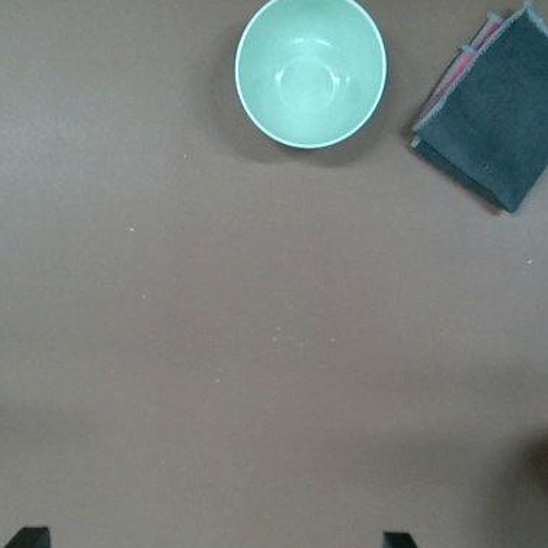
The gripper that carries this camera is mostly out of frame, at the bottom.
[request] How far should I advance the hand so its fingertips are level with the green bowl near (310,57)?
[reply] 14.0 inches
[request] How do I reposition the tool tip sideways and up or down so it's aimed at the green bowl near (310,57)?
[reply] 2.3 inches right, then 10.4 inches up
